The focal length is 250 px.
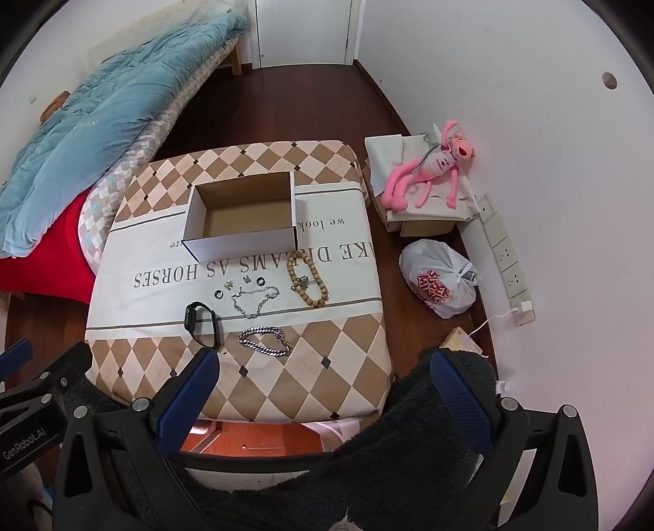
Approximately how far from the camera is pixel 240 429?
0.654 meters

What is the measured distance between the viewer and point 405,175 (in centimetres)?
82.5

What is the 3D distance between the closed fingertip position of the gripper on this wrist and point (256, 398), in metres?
0.253

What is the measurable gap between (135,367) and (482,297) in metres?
1.002

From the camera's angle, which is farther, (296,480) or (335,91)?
(335,91)

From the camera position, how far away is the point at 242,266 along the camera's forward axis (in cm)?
40.0

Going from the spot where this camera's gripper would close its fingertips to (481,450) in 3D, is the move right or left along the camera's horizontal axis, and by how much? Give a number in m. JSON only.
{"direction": "right", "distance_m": 0.050}

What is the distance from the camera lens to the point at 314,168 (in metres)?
0.496

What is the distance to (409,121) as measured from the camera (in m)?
1.120

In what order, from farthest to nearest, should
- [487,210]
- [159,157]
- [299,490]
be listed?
[159,157], [487,210], [299,490]

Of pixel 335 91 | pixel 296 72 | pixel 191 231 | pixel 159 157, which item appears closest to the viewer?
pixel 191 231

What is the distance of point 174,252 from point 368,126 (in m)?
1.346

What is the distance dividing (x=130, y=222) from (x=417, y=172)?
0.900 m

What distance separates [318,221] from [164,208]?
0.333 meters

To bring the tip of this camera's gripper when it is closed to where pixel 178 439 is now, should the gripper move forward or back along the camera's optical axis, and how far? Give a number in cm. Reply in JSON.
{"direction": "back", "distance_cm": 6.7}

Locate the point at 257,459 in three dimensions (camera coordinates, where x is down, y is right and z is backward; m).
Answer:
(0.296, -0.110, -0.322)

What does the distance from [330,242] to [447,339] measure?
57.1cm

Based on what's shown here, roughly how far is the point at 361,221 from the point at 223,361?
1.082 feet

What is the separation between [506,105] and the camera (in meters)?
0.467

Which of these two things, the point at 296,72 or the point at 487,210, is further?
the point at 296,72

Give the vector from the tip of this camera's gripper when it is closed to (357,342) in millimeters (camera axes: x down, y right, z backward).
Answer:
(58, 47, -232)

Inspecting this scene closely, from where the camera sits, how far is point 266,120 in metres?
1.270

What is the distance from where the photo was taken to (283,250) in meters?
0.403

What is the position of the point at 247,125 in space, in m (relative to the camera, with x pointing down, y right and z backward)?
(-0.900, -0.459, -1.244)

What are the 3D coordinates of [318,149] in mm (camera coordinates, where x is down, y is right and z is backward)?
(-293, -15, -523)

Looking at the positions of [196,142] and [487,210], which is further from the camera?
[196,142]

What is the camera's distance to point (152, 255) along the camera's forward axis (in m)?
0.399
